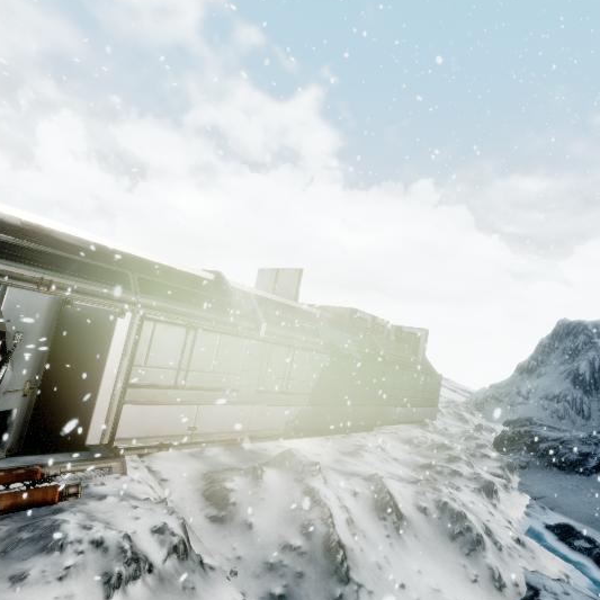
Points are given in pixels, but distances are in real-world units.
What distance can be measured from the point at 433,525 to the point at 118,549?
6.57m

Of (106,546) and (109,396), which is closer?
(106,546)

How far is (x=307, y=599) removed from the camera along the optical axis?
5156mm

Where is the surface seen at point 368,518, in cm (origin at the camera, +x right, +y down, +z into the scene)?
(137, 440, 726)

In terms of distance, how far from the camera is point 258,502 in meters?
6.70

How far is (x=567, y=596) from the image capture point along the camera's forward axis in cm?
690

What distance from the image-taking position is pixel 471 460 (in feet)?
45.4

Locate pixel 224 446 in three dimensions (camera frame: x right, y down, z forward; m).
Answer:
(-1.95, 3.80, 9.25)

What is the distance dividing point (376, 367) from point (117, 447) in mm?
10381

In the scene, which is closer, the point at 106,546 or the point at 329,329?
the point at 106,546

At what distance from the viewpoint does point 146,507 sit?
520cm

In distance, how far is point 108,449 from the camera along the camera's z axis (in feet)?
22.8

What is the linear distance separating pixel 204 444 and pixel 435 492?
5.78 m

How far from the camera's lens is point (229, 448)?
919cm

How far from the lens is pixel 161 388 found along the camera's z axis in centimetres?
788

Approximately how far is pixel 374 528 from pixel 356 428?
7.12 meters

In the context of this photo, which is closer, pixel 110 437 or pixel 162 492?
pixel 162 492

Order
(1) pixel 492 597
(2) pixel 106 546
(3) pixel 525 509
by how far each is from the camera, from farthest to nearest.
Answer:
(3) pixel 525 509, (1) pixel 492 597, (2) pixel 106 546

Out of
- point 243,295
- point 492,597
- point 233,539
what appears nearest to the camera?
point 233,539

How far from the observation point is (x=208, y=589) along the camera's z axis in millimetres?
4746

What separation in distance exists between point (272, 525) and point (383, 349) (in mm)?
9680

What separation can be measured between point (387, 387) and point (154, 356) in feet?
36.3

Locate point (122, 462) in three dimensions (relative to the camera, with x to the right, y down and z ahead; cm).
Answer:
(-332, 304, 666)
